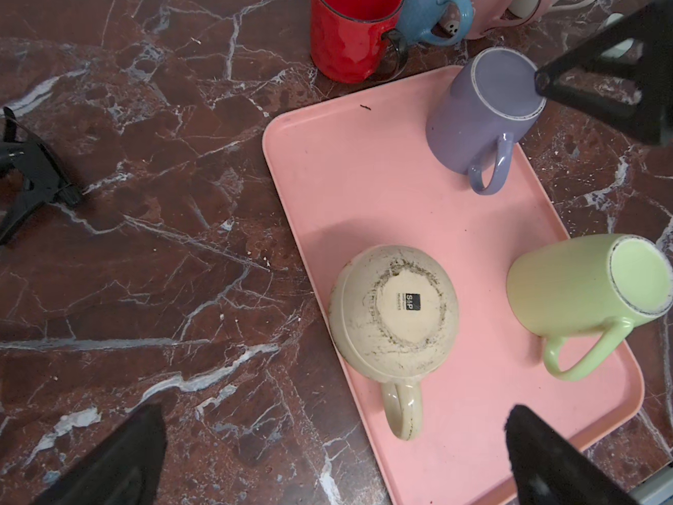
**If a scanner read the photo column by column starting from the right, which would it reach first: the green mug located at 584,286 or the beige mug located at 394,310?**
The green mug

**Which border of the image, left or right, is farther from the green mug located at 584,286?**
Left

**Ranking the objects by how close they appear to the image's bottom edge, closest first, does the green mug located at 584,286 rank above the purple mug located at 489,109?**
Yes

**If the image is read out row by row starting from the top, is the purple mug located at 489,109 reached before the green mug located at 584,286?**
Yes

